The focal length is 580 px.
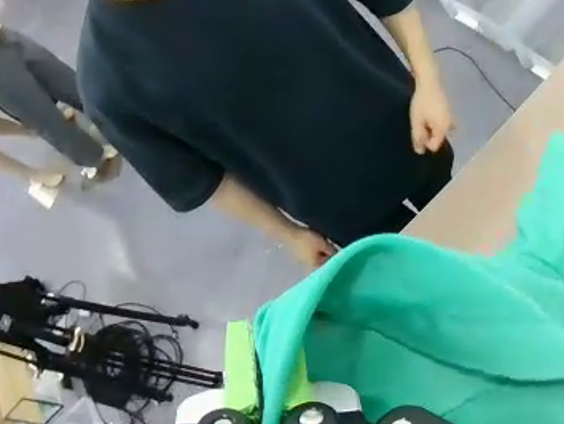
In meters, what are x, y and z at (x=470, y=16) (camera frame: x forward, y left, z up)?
(1.827, -0.650, 0.664)

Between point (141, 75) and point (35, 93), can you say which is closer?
point (141, 75)

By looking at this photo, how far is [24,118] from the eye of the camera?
2.320m

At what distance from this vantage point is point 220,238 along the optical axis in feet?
7.234

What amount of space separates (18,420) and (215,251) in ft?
3.516

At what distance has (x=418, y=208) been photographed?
3.749ft

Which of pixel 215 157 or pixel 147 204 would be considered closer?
pixel 215 157

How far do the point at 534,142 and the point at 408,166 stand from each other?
10.82 inches

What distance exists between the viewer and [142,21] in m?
0.670

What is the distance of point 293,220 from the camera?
1.083 meters

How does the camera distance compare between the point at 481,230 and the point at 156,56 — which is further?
the point at 481,230

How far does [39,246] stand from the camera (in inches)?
110.99

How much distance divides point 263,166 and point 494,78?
1287 mm

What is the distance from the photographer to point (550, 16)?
1813 millimetres

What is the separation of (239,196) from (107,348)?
1570 mm

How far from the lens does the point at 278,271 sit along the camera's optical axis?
79.35 inches

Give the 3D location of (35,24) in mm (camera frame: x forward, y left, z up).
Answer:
(3832, 1818, 1366)
